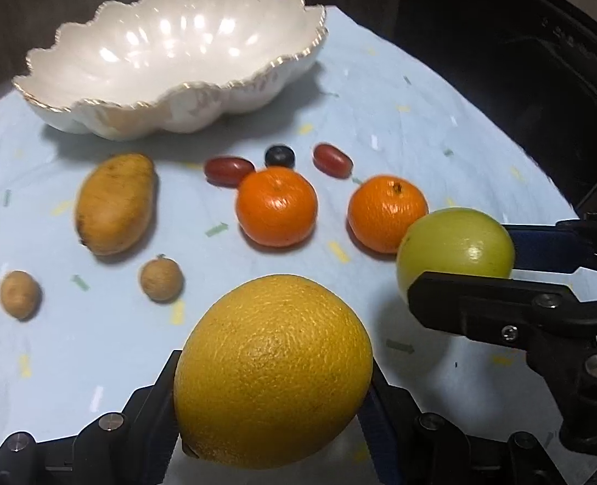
Estimate the distance between the camera and the spot at (336, 417). I need it in millimetres. Reply in plain English. -> Looking through the camera, the spot at (336, 417) is about 76 mm away.
depth from camera for the bowl @ (187, 88)
I need it in millimetres. Reply in plain English. -> In this image, the depth of the bowl @ (187, 88) is roughly 170 mm.
Any idea how far the spot at (6, 415) is from the bowl @ (187, 88) (millimetres)? Reply in plain English. -> The spot at (6, 415) and the bowl @ (187, 88) sit about 214 mm from each other.
Taking 100 mm as the threshold, is the spot at (350, 189) beyond it from the camera? Answer yes or no. -> Yes
